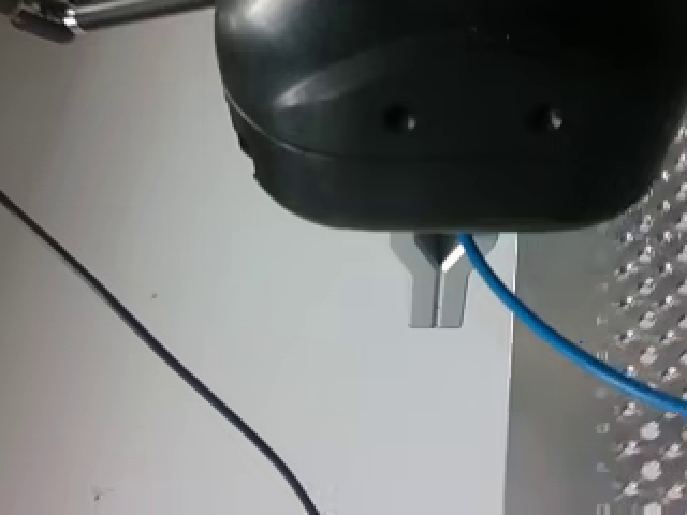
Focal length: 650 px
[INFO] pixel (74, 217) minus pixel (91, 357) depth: 78 mm
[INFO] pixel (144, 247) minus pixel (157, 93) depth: -85 mm
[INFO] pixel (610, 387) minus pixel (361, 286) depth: -96 mm
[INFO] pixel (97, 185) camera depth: 586 mm
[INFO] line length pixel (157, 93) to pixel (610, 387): 470 mm
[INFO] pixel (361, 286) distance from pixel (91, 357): 214 mm
